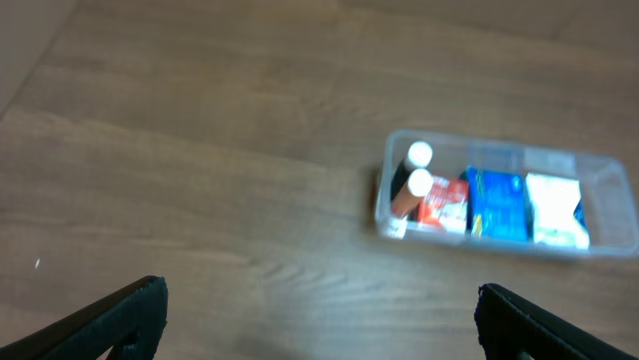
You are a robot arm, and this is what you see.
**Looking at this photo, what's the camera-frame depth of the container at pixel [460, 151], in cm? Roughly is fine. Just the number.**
46

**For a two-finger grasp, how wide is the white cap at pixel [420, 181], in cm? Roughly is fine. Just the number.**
3

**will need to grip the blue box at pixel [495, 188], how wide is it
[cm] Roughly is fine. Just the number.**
8

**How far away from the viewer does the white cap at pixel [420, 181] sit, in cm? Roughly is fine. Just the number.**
36

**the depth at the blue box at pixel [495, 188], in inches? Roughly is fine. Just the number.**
19

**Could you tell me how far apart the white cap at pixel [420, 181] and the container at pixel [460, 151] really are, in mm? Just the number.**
136

